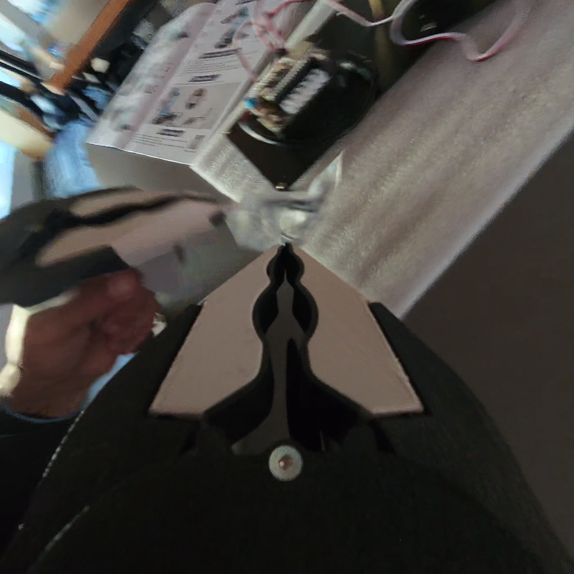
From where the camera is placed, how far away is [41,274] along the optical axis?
0.141 m

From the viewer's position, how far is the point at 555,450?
112mm

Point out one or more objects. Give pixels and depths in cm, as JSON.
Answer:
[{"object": "printed leaflet", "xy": [182, 108], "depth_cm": 39.1}]

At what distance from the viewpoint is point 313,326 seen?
0.087m

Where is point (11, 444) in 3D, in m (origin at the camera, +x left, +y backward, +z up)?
(0.234, -0.254, -0.134)

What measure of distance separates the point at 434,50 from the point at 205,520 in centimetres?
27.6

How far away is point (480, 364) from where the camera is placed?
0.132 meters

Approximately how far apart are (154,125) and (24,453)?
413 millimetres

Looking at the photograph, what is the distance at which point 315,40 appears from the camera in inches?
10.32

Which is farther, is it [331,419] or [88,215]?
[88,215]

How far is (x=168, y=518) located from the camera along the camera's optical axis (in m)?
0.046

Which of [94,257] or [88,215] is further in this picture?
[88,215]

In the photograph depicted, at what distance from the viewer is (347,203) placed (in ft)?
0.634

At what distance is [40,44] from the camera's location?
129.8 cm

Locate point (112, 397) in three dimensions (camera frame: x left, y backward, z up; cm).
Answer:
(4.0, -6.8, -2.5)

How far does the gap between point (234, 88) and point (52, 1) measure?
22.532 ft

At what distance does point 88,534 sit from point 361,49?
30.6 cm

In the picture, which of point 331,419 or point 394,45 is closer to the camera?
point 331,419
